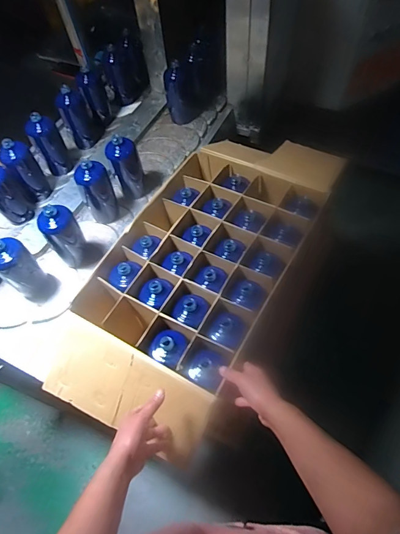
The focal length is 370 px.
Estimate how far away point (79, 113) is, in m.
1.125
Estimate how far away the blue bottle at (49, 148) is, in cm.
109.8
